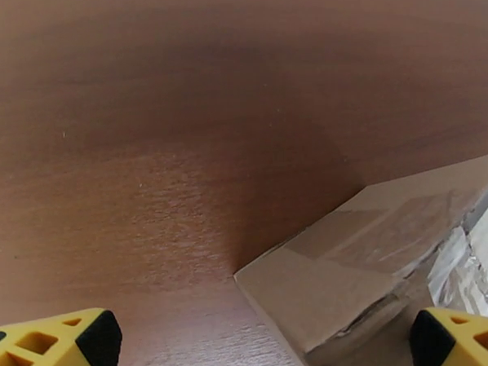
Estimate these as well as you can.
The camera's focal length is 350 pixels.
Query: With 0.02 m more along my pointing direction, would I still be short of the glossy tape @ (456, 270)?
Result: no
Query: Give the horizontal offset in the image from the fingertips to the glossy tape @ (456, 270).
Result: 0.060 m to the right
Query: by how far is the glossy tape @ (456, 270) above or below the gripper axis in the wrist cam image
Result: 0.008 m up
